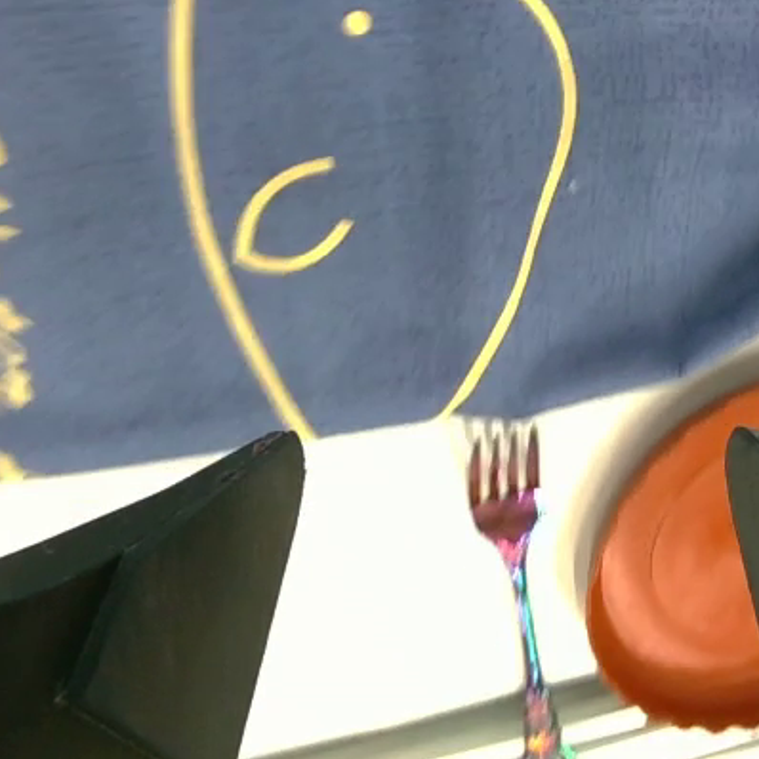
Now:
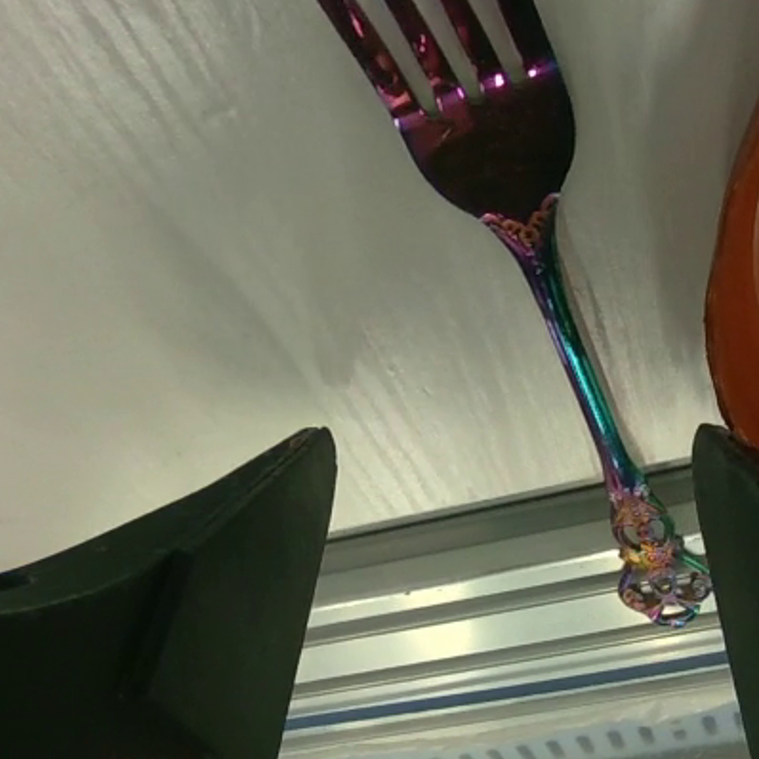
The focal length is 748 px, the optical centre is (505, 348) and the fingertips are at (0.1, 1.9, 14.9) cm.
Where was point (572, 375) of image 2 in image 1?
[522, 623]
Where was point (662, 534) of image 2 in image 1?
[551, 727]
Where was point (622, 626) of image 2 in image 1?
out of view
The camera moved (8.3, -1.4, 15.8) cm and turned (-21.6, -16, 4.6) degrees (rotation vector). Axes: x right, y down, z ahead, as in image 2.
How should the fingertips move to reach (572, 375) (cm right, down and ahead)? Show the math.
Same point in image 1: (522, 623)
Lens distortion: small
Without the rotation = (522, 623) rotated by (21.6, 16, -4.6) degrees = (743, 323)
Disparity in x = 743 - 572 = 171 px
Pixels from centre = 743 - 505 = 238 px
Depth = (focal length × move right - pixels from centre × move ahead) / disparity = (748 × 8.3 - 238 × 15.8) / 171 = (6208.4 - 3760.4) / 171 = 2448 / 171 = 14.3 cm
Right of the camera = (x - centre x) × depth / focal length = (572 - 505) × 14.3 / 748 = 1.3 cm
Down from the camera = (y - centre y) × depth / focal length = (375 - 348) × 14.3 / 748 = 0.5 cm
Offset = (right, down, depth) - fingertips = (1.3, 0.5, 14.3) - (0.1, 1.9, 14.9) = (1.2, -1.4, -0.6) cm
Is that point where the fingertips would close? maybe
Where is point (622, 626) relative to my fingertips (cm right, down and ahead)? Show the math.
Same point in image 1: out of view, so can't triangulate
Depth ≈ 21.8 cm
Right of the camera = (x - centre x) × depth / focal length = (622 - 505) × 21.8 / 748 = 3.4 cm
Down from the camera = (y - centre y) × depth / focal length = (626 - 348) × 21.8 / 748 = 8.1 cm
Offset = (right, down, depth) - fingertips = (3.4, 8.1, 21.8) - (0.1, 1.9, 14.9) = (3.3, 6.2, 6.9) cm
Is that point where the fingertips would close? no
